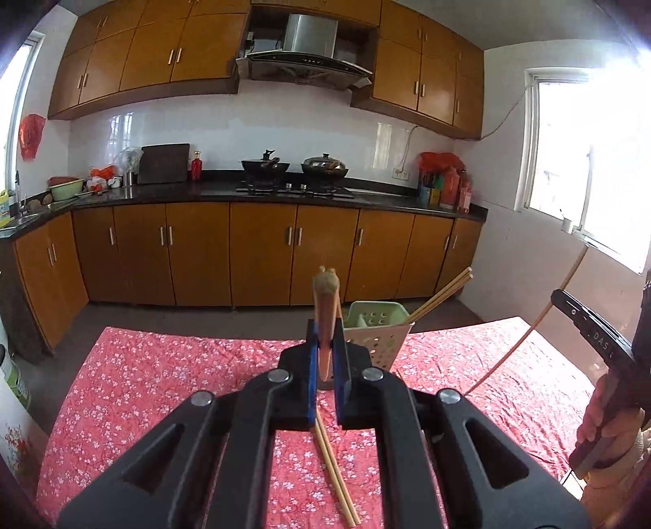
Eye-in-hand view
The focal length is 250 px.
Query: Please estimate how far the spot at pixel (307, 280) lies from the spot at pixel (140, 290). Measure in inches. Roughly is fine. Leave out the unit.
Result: 43
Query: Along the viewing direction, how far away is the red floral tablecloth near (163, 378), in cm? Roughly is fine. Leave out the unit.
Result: 32
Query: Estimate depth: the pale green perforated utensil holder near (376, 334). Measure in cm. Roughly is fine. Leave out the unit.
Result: 34
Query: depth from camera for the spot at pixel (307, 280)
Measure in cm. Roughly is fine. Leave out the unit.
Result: 154
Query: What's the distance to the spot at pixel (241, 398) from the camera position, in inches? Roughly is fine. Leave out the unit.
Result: 3
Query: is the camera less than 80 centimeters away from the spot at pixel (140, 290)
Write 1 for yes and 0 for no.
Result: 0
